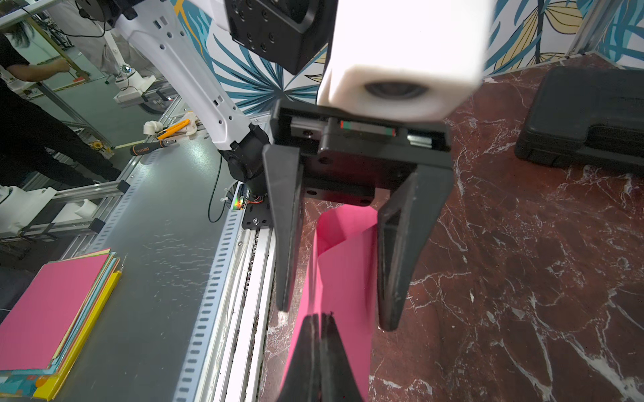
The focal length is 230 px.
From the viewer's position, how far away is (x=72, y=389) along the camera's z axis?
375 mm

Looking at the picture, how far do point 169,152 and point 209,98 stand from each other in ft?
1.68

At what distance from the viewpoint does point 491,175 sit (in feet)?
1.32

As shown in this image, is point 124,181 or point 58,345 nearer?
point 58,345

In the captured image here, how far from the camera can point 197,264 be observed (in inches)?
18.04

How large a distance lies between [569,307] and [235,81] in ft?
2.65

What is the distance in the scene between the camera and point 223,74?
656mm

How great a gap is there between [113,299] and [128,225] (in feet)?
0.63

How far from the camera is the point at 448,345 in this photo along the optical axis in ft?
0.94

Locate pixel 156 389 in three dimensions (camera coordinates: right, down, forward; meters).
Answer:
(-0.242, 0.272, 0.344)

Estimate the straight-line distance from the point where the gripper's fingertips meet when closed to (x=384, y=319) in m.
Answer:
0.04

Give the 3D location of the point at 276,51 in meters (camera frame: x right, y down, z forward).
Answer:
(-0.031, -0.108, 0.178)

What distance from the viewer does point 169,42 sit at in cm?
29.9

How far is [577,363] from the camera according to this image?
9.75 inches

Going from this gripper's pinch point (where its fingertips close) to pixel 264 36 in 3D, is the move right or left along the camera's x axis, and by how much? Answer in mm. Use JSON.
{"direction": "left", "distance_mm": 41}

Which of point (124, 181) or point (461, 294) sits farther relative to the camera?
point (124, 181)

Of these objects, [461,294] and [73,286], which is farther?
[73,286]

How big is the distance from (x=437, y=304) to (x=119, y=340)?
0.54 metres

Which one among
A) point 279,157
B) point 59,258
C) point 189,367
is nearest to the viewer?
point 279,157

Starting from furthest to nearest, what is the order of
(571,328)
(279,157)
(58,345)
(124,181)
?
(124,181) > (58,345) > (571,328) > (279,157)

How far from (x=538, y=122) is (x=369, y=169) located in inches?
16.24

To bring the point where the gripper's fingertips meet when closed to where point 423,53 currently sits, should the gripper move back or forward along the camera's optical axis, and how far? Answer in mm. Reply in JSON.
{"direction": "back", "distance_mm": 42}

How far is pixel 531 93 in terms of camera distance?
0.48 meters

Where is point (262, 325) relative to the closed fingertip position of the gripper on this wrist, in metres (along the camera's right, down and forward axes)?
(-0.086, 0.139, 0.265)

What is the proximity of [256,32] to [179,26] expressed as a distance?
0.21 metres

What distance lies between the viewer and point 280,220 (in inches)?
4.47

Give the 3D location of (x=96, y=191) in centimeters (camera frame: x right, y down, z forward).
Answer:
(-65.7, -1.8, 67.6)
